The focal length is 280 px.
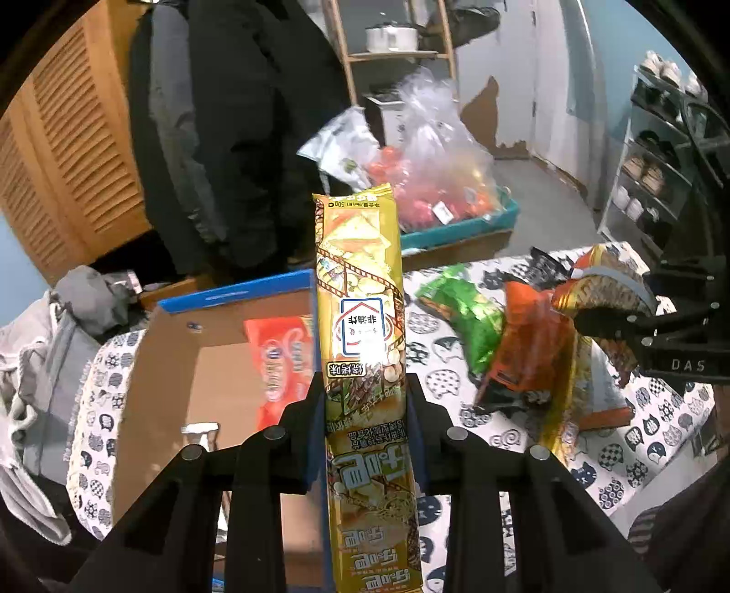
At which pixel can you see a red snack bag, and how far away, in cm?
(278, 361), 30.1 cm

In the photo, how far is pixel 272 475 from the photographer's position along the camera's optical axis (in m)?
0.060

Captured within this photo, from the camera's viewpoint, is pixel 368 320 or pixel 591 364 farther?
pixel 591 364

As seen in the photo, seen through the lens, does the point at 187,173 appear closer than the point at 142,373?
No

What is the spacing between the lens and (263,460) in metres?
0.063

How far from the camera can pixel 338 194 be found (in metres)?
0.557

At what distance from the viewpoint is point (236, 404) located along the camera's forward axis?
12.67 inches

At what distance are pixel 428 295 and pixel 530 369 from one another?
0.156 m

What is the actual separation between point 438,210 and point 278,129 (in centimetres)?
35.2

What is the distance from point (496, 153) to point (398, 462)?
1958 mm

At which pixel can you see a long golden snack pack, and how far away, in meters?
(361, 310), 0.111 meters

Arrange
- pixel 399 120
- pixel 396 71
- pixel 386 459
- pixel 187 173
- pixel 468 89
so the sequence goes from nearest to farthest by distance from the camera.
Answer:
pixel 386 459, pixel 187 173, pixel 399 120, pixel 396 71, pixel 468 89

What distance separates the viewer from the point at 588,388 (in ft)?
0.749

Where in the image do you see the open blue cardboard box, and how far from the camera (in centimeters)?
[237, 292], 30.2 centimeters

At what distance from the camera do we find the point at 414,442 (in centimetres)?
8.6

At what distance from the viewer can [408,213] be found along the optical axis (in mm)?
506

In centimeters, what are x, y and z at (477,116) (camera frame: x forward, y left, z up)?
(128.5, -68.4, 114.7)

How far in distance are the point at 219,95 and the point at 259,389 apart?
19.59 inches

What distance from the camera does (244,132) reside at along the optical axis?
39.7 cm

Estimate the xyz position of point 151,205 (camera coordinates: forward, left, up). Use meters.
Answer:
(0.465, 0.476, 0.229)
